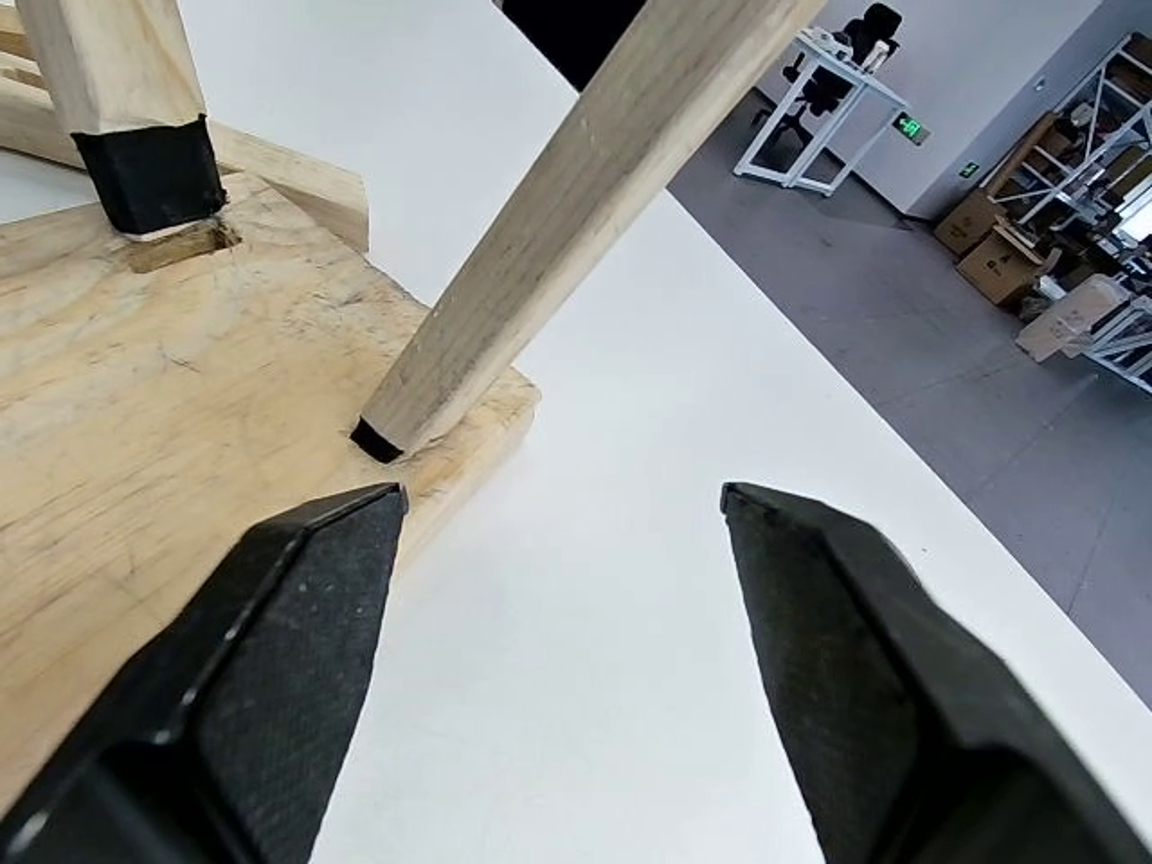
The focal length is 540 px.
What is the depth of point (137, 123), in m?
0.137
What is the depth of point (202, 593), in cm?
6.3
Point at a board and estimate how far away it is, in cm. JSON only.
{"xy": [186, 387], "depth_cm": 14.3}
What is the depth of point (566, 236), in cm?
11.3
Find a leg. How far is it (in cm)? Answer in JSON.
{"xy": [690, 54], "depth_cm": 9.2}
